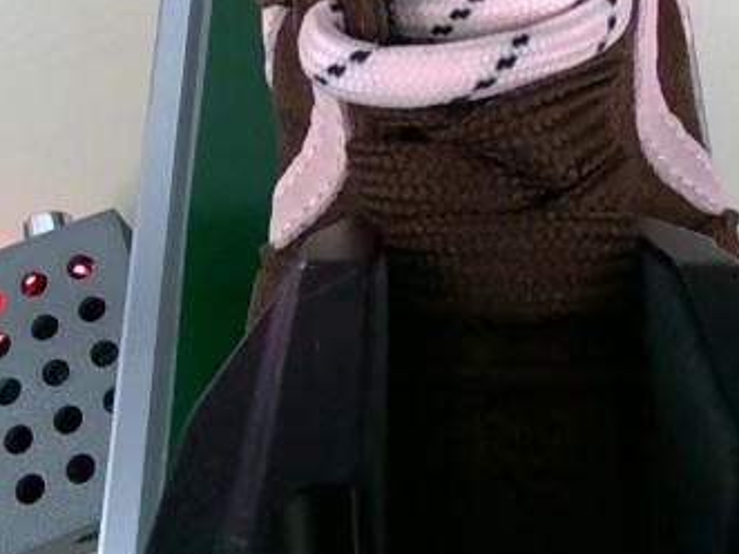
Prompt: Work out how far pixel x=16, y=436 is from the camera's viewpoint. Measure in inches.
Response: I'd say 7.6 inches.

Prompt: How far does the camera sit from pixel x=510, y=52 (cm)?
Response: Roughly 8.0 centimetres from the viewpoint.

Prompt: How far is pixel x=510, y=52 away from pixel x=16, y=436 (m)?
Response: 0.152 metres

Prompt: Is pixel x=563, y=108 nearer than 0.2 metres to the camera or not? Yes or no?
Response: yes

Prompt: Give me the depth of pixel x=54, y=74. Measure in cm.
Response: Around 22.1 centimetres.

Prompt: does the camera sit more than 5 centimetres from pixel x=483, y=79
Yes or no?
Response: yes

